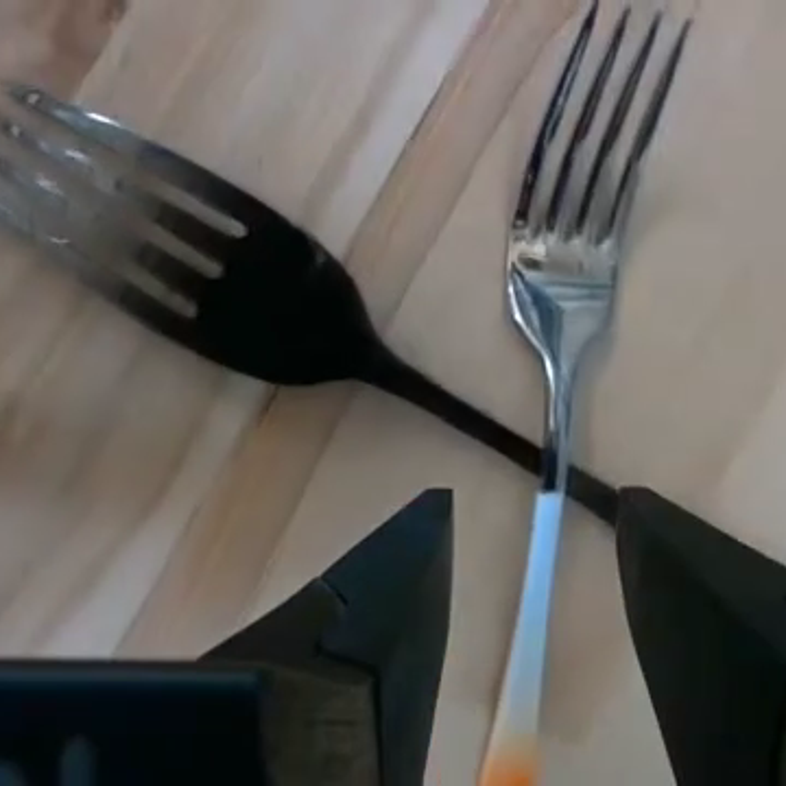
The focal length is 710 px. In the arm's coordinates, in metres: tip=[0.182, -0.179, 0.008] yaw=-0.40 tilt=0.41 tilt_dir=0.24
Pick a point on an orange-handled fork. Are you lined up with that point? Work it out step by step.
Orange-handled fork: pixel (553, 415)
Going straight down, the gripper lands at: (502, 494)
Offset right in the image ≈ 0.009 m
Offset up in the image ≈ 0.014 m
Image right, in the arm's axes = (cos(yaw), sin(yaw)) = (cos(-0.40), sin(-0.40)) = (0.921, -0.389)
Image up, in the arm's axes = (-sin(yaw), cos(yaw)) = (0.389, 0.921)
Move = offset right × image right + offset up × image up = 0.009 × (0.921, -0.389) + 0.014 × (0.389, 0.921) = (0.014, 0.009) m
Target = tip + move = (0.182, -0.179) + (0.014, 0.009) = (0.196, -0.170) m
Distance to move = √(0.014² + 0.009²) = 0.017 m
Lined up (within 0.02 m)? 0.017 < 0.02, so yes
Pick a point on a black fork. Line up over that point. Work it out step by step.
Black fork: pixel (217, 295)
Going straight down, the gripper lands at: (502, 494)
Offset right in the image ≈ -0.047 m
Offset up in the image ≈ 0.034 m
Image right, in the arm's axes = (cos(yaw), sin(yaw)) = (cos(-0.40), sin(-0.40)) = (0.921, -0.389)
Image up, in the arm's axes = (-sin(yaw), cos(yaw)) = (0.389, 0.921)
Move = offset right × image right + offset up × image up = -0.047 × (0.921, -0.389) + 0.034 × (0.389, 0.921) = (-0.030, 0.050) m
Target = tip + move = (0.182, -0.179) + (-0.030, 0.050) = (0.152, -0.129) m
Distance to move = √((-0.030)² + 0.050²) = 0.058 m
Lined up already (within 0.02 m)? 0.058 ≥ 0.02, so no
